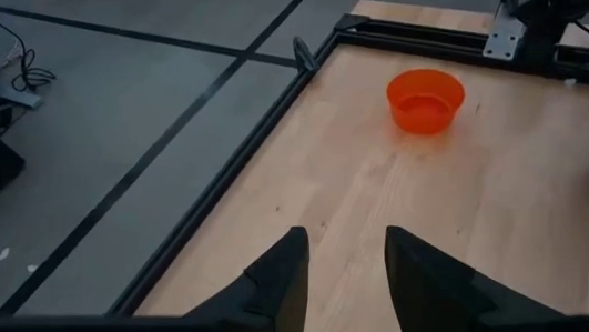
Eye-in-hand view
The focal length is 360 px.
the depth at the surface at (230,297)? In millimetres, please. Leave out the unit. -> 64
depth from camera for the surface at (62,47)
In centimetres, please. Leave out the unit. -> 279.6
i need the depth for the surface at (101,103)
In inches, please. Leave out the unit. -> 87.7
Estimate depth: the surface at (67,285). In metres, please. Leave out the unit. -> 1.444
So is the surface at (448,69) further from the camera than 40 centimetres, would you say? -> yes
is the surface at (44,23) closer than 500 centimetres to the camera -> yes
